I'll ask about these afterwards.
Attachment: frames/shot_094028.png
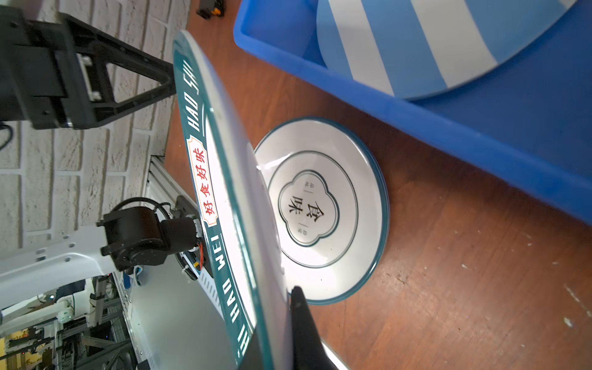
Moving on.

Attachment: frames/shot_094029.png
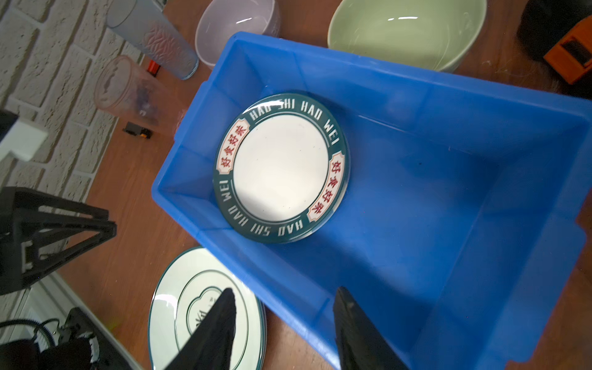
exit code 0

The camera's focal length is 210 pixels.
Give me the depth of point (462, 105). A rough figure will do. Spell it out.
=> Eighteen centimetres.
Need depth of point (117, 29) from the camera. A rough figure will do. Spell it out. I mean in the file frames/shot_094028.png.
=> Forty-six centimetres.
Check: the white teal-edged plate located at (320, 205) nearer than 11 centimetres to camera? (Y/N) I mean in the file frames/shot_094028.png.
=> N.
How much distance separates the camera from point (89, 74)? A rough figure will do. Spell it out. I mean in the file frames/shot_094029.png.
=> Fifty-two centimetres.
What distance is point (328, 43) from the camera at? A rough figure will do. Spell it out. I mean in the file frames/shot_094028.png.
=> Twenty-three centimetres.
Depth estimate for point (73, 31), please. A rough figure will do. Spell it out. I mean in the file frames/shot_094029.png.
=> Forty-eight centimetres.
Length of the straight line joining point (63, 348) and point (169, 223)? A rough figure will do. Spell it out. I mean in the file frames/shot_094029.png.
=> Twenty-five centimetres.
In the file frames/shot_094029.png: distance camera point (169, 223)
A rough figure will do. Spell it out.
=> Thirty-nine centimetres.
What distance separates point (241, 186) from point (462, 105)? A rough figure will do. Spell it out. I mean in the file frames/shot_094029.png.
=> Twenty-seven centimetres.
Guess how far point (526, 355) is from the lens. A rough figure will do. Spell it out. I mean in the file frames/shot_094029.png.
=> Twelve centimetres.
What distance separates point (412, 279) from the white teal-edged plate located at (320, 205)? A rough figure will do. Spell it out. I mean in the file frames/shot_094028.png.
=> Eleven centimetres.
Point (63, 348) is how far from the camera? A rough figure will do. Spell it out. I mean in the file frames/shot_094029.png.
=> Thirty-five centimetres.
